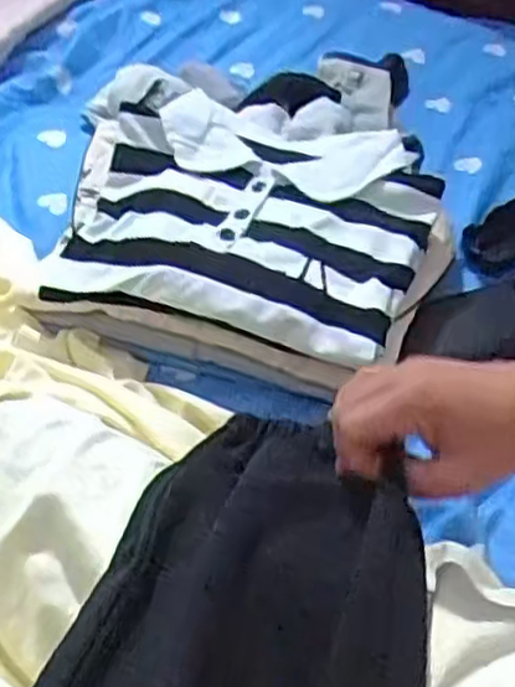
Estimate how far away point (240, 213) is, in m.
0.671
